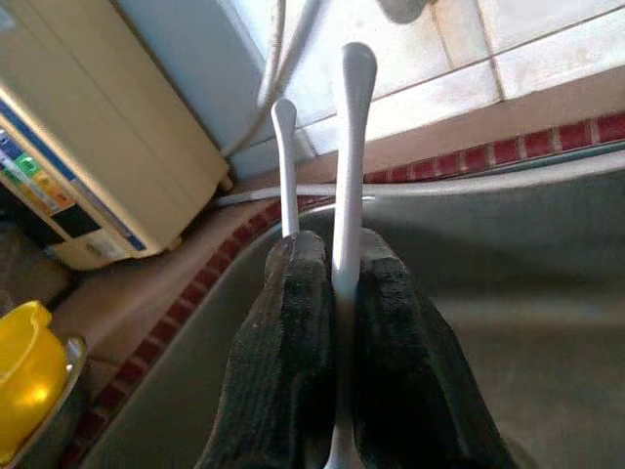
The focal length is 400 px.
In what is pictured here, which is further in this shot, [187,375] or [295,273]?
[187,375]

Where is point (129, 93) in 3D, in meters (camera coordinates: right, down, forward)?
(-0.174, -0.131, 0.377)

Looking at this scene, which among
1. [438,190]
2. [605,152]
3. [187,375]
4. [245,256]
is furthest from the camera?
[245,256]

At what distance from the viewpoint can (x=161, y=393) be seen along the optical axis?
0.957ft

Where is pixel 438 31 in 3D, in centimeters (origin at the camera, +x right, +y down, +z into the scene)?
(9.7, -14.7, 29.1)

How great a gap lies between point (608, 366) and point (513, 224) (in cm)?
11.9

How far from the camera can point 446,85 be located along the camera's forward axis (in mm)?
313

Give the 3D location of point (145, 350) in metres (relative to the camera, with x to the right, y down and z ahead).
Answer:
(-0.127, 0.093, 0.300)

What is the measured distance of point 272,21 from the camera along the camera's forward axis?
337 millimetres

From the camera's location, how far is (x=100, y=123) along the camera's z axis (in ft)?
1.134

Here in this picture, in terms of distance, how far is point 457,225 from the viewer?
0.924 feet

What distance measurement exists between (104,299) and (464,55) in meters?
0.413

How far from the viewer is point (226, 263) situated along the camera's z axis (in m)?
0.357

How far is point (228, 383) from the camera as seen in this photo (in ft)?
0.186

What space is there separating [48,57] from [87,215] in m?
0.138

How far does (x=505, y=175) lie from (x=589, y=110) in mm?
64

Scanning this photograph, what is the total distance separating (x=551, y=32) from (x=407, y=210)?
0.153 metres

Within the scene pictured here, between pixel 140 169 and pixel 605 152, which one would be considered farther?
pixel 140 169

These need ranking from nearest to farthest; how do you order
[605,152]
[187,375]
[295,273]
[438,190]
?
[295,273] → [605,152] → [438,190] → [187,375]

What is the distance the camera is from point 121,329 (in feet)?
1.111

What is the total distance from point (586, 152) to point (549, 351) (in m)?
0.156

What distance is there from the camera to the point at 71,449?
249mm
